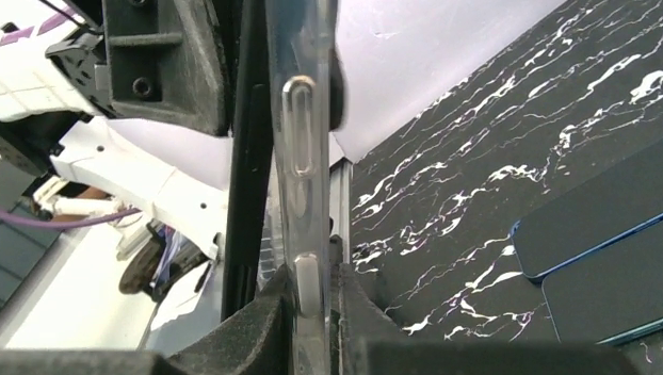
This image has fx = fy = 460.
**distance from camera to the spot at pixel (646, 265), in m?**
0.298 m.

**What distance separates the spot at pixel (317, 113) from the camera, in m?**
0.098 m.

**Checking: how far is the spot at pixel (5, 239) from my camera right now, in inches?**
88.4 in.

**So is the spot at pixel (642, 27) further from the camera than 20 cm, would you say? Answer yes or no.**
Yes.

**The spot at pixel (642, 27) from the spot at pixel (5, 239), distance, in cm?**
263.6 cm.

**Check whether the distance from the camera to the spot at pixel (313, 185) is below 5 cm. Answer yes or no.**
No.

